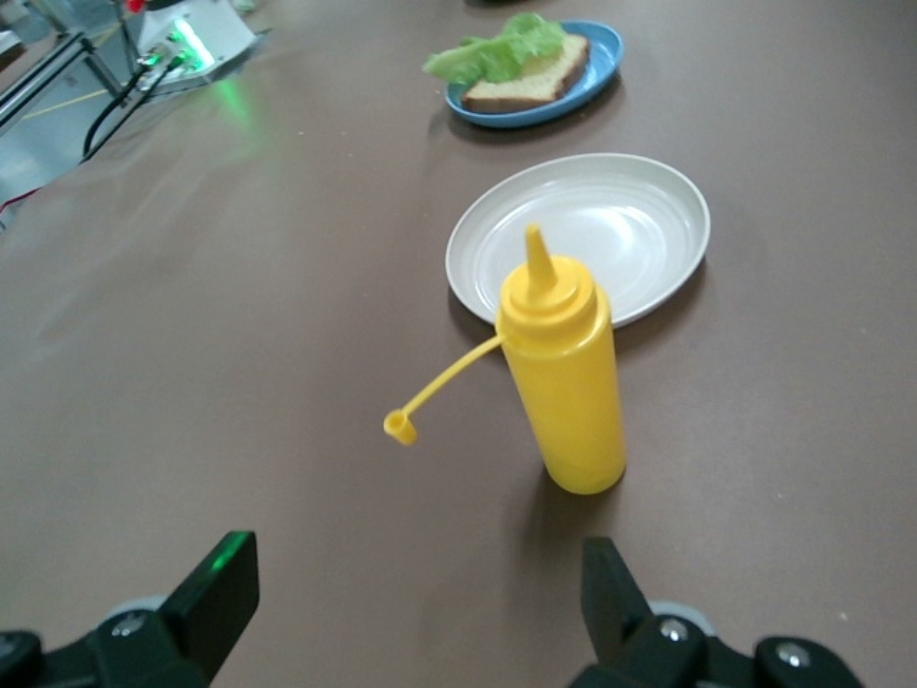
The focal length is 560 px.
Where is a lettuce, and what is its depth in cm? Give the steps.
Position in the image: (495, 58)
Edges: (443, 79), (561, 26)
Apparent span = √((561 - 443)² + (79 - 26)²) = 129 px
Real span ≈ 14.9 cm
Distance from the camera = focal length × real span / apparent span = 560 × 14.9 / 129 = 64.7 cm
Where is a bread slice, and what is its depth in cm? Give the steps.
Position in the image: (546, 78)
Edges: (478, 111), (588, 54)
Apparent span = √((588 - 478)² + (111 - 54)²) = 124 px
Real span ≈ 13.2 cm
Distance from the camera = focal length × real span / apparent span = 560 × 13.2 / 124 = 59.6 cm
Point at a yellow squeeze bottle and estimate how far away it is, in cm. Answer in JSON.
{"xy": [555, 337], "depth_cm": 21.0}
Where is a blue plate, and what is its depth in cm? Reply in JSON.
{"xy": [606, 46], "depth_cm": 60.3}
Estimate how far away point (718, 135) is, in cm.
48.2
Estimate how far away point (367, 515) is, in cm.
35.0
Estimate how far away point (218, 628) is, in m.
0.12
